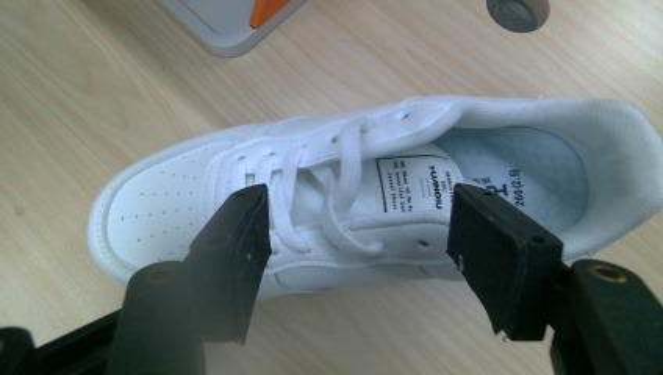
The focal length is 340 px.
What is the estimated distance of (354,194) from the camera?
143 millimetres

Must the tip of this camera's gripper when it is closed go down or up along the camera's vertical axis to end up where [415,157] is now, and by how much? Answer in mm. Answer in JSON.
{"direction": "up", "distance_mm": 20}

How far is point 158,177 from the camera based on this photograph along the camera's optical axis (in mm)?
174

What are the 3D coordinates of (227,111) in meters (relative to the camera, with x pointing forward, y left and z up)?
(0.243, 0.074, 0.054)

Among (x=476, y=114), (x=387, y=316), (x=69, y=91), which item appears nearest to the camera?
(x=476, y=114)

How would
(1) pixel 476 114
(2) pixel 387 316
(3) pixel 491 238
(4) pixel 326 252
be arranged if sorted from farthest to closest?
(2) pixel 387 316, (4) pixel 326 252, (1) pixel 476 114, (3) pixel 491 238

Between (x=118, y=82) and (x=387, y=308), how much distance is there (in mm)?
248

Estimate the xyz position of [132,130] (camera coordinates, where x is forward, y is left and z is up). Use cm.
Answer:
(23.9, 14.1, 4.0)

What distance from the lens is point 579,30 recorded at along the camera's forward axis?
0.264m

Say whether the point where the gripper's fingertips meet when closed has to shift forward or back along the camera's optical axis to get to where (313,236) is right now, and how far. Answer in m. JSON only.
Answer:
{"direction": "forward", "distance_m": 0.039}

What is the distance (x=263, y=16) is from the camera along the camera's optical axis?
0.239m

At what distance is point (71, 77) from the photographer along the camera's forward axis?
0.248 meters

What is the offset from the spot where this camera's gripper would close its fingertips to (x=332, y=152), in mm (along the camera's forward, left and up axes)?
(31, 8, 21)

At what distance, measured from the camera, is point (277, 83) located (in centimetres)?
24.9

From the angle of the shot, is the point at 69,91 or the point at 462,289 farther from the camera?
the point at 69,91

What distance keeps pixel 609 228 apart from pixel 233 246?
14.5 cm

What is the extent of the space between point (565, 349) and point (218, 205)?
135 millimetres

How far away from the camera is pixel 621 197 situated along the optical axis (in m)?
0.136

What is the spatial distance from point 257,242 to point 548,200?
5.22 inches

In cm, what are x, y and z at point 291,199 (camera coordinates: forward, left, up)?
(14.9, 1.7, -0.5)

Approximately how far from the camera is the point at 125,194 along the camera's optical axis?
173 mm

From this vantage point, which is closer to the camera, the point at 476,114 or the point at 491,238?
the point at 491,238

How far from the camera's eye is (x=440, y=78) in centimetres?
25.4

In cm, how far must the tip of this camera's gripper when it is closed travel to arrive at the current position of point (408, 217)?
4.4

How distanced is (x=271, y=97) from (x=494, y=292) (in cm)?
20.6

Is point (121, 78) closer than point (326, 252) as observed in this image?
No

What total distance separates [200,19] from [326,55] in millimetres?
96
